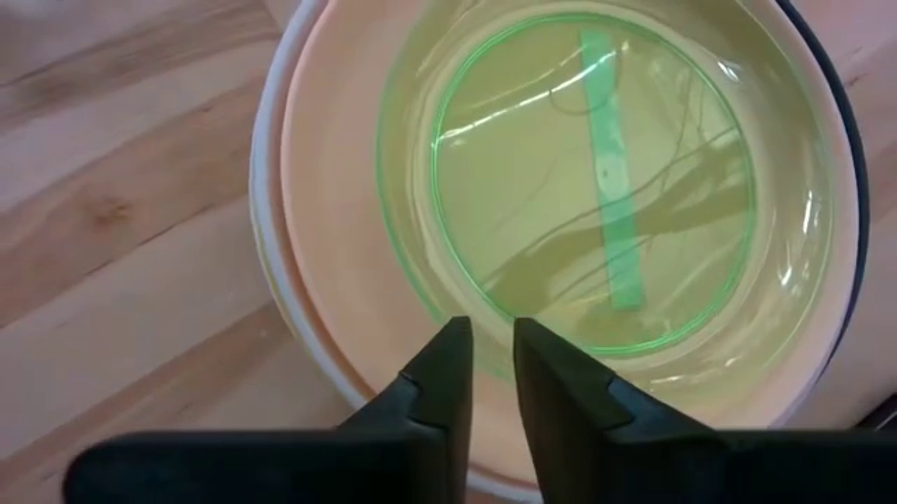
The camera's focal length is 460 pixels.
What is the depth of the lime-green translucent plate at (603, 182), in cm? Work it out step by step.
Real size ≈ 15.4 cm
Edge pixels: (377, 159), (828, 234)
Size in pixels = √((828 - 377)² + (234 - 159)²) = 457 px
Depth = focal length · real size / size in pixels = 460 · 15.4 / 457 = 15.5 cm
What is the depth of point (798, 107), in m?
0.160
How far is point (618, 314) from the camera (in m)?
0.152
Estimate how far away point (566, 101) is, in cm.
16.3
